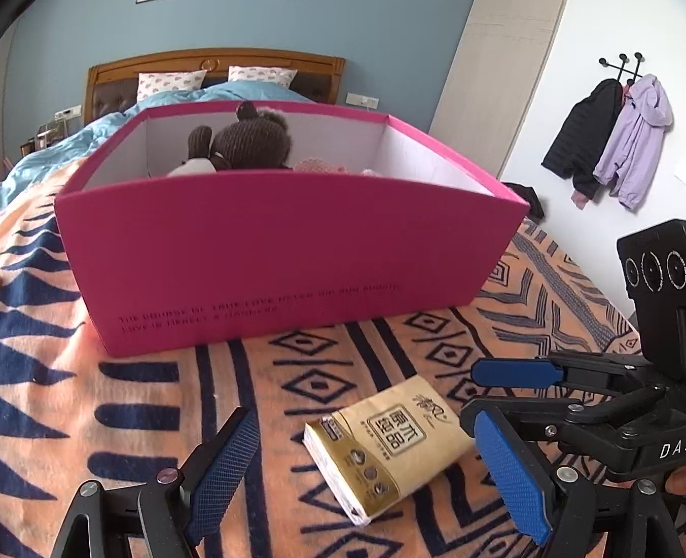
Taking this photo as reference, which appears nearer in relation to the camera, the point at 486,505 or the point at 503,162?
the point at 486,505

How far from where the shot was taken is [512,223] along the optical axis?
0.692 ft

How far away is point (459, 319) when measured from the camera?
0.248 m

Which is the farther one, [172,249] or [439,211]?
[439,211]

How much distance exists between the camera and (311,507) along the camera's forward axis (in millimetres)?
115

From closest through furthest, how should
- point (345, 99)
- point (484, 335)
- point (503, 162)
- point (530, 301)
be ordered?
point (484, 335)
point (530, 301)
point (503, 162)
point (345, 99)

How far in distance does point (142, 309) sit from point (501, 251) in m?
0.254

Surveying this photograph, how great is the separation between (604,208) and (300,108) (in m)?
1.548

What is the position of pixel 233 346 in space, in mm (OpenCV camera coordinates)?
(-68, 39, 181)

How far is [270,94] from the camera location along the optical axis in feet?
4.936

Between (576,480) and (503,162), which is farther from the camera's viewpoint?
(503,162)

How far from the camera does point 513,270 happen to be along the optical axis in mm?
344

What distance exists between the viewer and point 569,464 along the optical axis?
146 mm

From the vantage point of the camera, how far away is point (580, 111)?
3.658 ft

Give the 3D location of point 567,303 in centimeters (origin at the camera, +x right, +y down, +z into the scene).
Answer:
(28.4, 2.0, 32.4)

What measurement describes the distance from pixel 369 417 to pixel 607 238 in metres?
1.629

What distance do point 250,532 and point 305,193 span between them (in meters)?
0.155

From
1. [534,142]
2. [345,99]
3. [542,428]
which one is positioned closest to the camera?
[542,428]

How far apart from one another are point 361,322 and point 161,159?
28.7 centimetres

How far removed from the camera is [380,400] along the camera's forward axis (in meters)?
0.147

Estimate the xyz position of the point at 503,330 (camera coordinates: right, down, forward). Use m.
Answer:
(0.144, 0.043, 0.252)

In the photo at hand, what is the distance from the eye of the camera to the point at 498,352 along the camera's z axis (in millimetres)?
228

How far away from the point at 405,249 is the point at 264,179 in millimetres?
98
